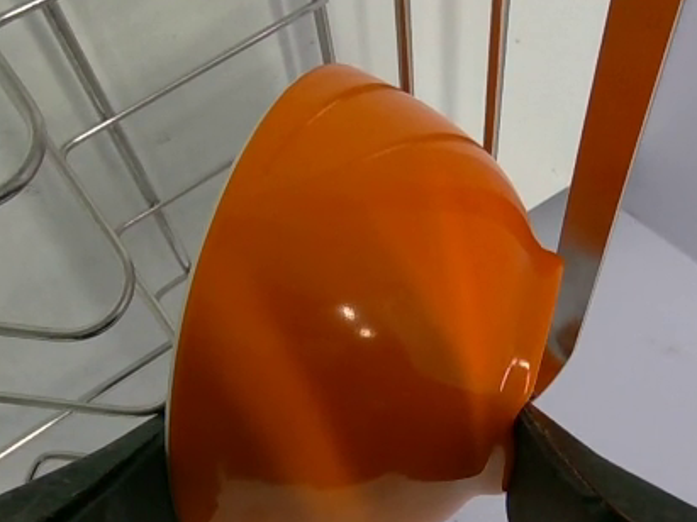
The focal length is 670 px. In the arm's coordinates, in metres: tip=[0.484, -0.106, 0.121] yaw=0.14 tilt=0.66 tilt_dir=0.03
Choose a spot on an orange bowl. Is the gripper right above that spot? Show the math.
Orange bowl: at (348, 331)
Where the gripper would land: (150, 169)
Error right in the image ≈ -0.006 m, ignoring height (the point only appears right of the landing spot because of the viewpoint)
Error up in the image ≈ 0.047 m, ignoring height (the point only appears below the landing spot because of the viewpoint)
Image right, in the arm's axes = (cos(yaw), sin(yaw)) = (cos(0.14), sin(0.14)) = (0.990, 0.140)
Image up, in the arm's axes = (-sin(yaw), cos(yaw)) = (-0.140, 0.990)
Move = error right * image right + error up * image up = -0.006 * (0.990, 0.140) + 0.047 * (-0.140, 0.990) = (-0.013, 0.046) m
Goal = tip + move = (0.484, -0.106) + (-0.013, 0.046) = (0.471, -0.060) m
Length of the move = sqrt((-0.013)^2 + 0.046^2) = 0.048 m
Lined up (within 0.02 m)? 0.048 >= 0.02, so no
